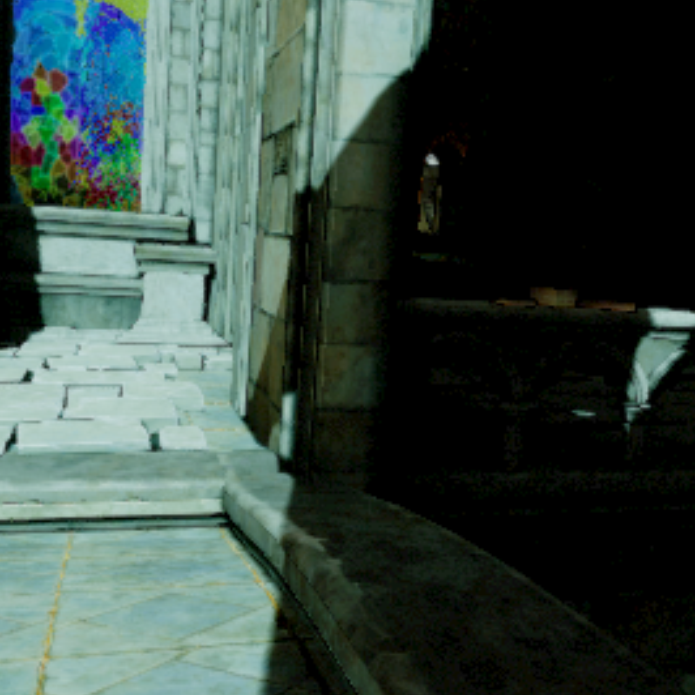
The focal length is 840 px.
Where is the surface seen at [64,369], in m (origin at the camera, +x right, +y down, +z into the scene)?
(-2.86, 0.22, 8.50)

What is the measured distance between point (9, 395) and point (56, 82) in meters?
12.8

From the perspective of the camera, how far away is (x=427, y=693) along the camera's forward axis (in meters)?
2.15

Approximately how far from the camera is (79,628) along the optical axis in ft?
10.9

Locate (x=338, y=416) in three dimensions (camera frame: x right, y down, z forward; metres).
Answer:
(-0.06, 0.45, 5.48)

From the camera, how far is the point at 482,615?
2673 mm

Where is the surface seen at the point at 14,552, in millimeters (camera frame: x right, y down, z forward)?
(-1843, 1133, 4678)

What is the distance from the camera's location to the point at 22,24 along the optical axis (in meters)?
17.5

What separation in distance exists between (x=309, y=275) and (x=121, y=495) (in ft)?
5.96

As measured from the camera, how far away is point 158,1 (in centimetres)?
1051

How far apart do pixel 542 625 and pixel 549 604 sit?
7.7 inches

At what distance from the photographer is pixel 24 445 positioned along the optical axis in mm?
5670

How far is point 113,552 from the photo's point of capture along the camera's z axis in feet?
15.4

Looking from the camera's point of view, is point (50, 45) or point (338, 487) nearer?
point (338, 487)

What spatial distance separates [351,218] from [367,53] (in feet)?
3.34

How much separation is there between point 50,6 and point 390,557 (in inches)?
694

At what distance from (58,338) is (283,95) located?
527 centimetres

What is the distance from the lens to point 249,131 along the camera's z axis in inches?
287

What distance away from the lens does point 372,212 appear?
5335mm
